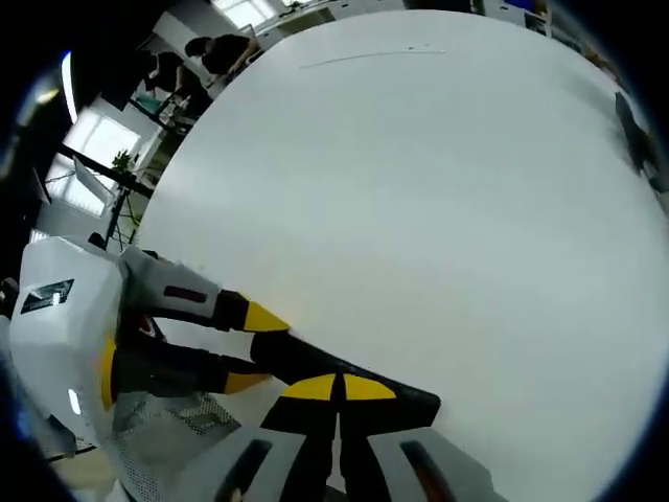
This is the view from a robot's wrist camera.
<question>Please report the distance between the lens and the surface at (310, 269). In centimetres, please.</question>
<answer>about 18.2 cm</answer>
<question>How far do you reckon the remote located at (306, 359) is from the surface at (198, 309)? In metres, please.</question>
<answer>about 0.086 m</answer>
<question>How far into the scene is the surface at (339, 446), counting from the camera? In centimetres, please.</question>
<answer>about 13.0 cm</answer>
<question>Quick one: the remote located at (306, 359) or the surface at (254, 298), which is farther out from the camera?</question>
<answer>the surface at (254, 298)</answer>
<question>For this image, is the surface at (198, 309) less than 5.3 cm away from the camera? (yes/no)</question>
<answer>no</answer>
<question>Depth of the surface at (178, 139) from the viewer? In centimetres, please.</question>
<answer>about 129.7 cm</answer>
